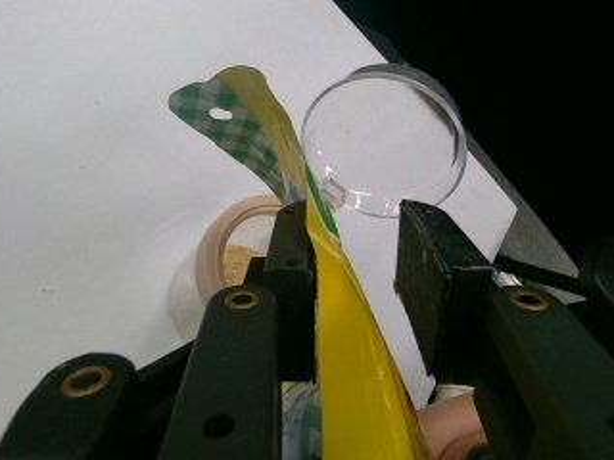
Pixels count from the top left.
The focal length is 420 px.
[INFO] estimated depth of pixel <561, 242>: 1303 mm
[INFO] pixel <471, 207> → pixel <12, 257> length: 401 mm
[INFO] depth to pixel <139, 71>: 315 mm
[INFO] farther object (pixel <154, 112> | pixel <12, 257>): pixel <154, 112>
